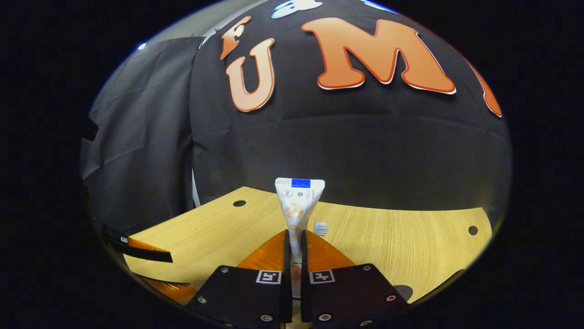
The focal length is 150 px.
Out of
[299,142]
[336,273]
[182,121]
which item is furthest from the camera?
[182,121]

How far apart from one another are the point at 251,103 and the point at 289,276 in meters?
0.551

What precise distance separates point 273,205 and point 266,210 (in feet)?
0.114

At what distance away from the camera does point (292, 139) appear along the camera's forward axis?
44.0 cm

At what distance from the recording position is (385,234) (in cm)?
25.2

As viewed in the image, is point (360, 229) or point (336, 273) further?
point (360, 229)

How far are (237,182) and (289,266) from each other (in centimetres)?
66.2

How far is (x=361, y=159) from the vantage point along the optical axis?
1.141 ft

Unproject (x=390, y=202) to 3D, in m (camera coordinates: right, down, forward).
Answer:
(0.279, 0.111, 0.338)

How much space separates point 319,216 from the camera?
1.246 feet

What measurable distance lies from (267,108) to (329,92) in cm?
21.8

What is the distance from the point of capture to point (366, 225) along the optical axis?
30.0 cm

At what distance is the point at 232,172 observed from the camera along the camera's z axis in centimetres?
67.3

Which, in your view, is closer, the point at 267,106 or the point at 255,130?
the point at 267,106

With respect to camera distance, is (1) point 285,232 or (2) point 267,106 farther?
(2) point 267,106

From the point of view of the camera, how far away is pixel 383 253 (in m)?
0.197

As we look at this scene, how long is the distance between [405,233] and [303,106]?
456mm

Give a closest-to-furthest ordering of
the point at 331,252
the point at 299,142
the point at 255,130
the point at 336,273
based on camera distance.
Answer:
the point at 336,273 < the point at 331,252 < the point at 299,142 < the point at 255,130

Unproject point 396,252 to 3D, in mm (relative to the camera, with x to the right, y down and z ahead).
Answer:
(206, 190, 186)

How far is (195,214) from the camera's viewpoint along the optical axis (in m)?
0.424

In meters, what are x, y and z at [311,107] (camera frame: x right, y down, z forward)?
(0.052, -0.188, 0.362)

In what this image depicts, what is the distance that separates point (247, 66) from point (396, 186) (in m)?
0.677

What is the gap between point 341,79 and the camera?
0.281 metres
